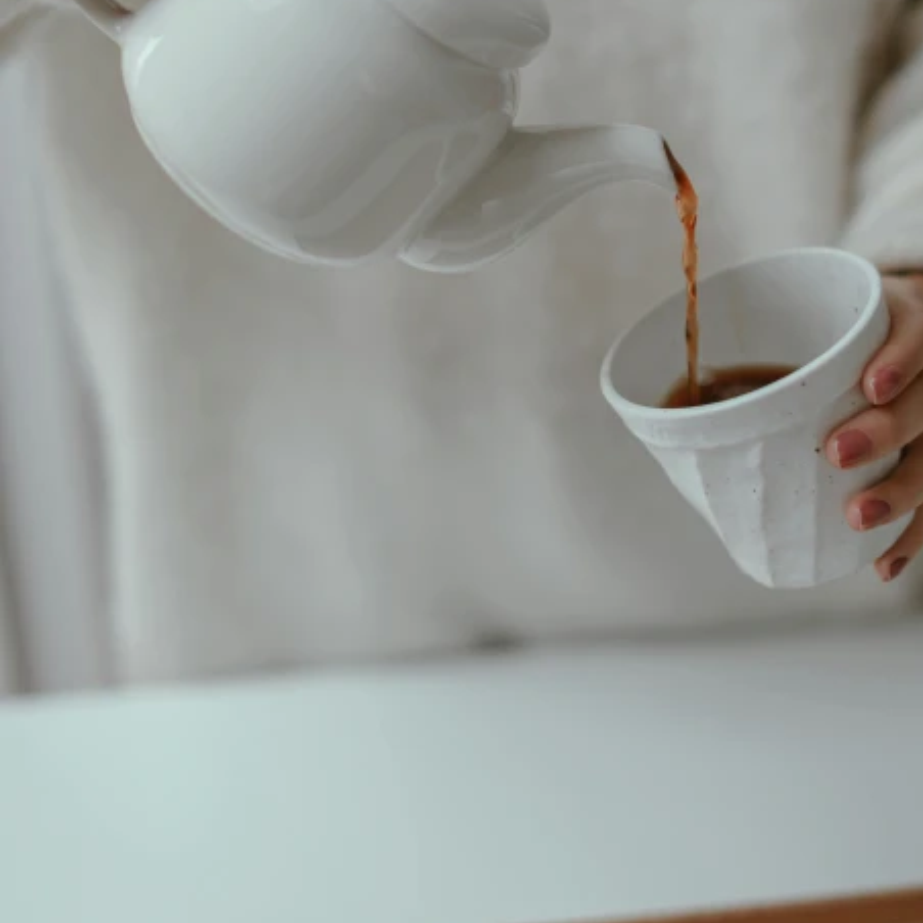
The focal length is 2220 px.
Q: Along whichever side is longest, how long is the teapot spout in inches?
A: 3.2 inches
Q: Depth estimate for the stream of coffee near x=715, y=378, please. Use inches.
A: 29.3 inches
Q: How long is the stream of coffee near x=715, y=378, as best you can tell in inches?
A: 3.5 inches
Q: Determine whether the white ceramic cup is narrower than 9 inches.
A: yep
